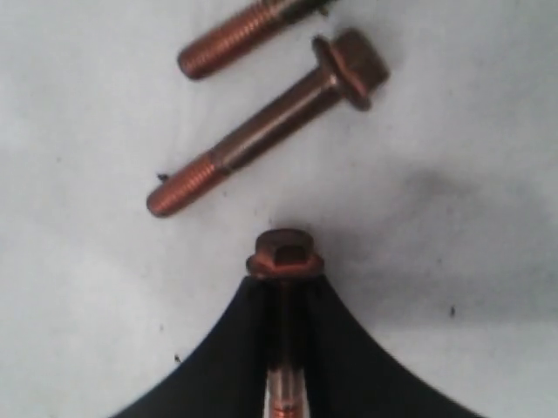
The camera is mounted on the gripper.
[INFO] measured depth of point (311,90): 10.3 centimetres.
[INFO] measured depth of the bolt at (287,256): 10.3 centimetres.
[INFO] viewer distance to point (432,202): 10.9 centimetres.
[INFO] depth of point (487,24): 9.7 centimetres.
